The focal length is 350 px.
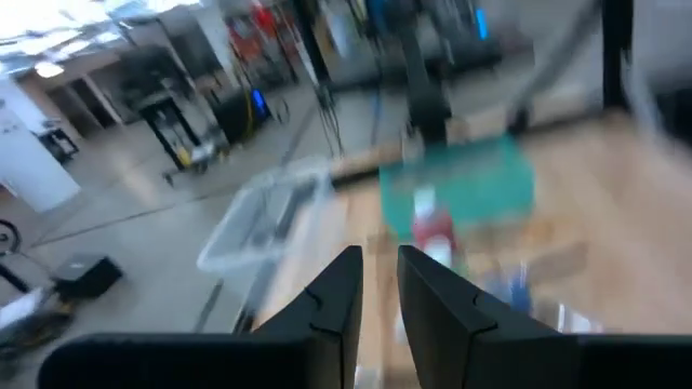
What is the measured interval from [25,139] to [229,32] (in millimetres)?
2948

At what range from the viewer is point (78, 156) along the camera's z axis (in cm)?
528.0

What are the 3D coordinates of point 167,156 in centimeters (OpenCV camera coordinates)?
(-278.6, -64.7, 534.0)

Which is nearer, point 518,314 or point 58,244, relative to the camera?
point 518,314

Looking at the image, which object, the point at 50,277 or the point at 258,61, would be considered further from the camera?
the point at 258,61

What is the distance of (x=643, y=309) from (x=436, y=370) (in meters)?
0.439

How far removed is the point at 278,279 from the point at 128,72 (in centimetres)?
527.2

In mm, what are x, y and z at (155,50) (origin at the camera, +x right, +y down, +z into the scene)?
(-2551, -1951, 4570)

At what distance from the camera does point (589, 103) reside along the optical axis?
73.8cm

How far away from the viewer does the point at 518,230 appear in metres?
0.543

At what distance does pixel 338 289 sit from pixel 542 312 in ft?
1.423

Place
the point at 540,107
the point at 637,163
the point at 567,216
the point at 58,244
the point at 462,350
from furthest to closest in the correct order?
1. the point at 58,244
2. the point at 540,107
3. the point at 637,163
4. the point at 567,216
5. the point at 462,350

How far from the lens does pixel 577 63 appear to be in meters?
0.789

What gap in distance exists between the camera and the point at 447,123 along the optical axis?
74.2cm

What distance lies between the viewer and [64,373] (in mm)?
35

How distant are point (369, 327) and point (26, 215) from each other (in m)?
6.518

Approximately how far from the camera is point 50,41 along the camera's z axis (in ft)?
14.243

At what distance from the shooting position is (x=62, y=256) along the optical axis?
3689 millimetres

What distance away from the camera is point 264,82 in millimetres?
5372

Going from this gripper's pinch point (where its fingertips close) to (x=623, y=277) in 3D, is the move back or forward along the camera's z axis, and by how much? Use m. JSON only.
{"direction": "forward", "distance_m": 0.309}

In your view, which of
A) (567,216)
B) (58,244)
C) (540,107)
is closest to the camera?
(567,216)

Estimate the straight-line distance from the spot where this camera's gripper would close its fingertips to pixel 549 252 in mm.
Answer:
468

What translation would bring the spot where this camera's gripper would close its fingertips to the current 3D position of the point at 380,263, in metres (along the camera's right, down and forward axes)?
(0.043, 0.091, 0.488)

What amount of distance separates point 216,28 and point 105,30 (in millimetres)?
1350

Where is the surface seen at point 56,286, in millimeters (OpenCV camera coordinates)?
(-2364, 717, 2802)

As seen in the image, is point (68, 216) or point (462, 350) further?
point (68, 216)

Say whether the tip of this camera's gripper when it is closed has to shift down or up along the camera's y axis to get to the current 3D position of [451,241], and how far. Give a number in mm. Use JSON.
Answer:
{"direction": "down", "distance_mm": 33}
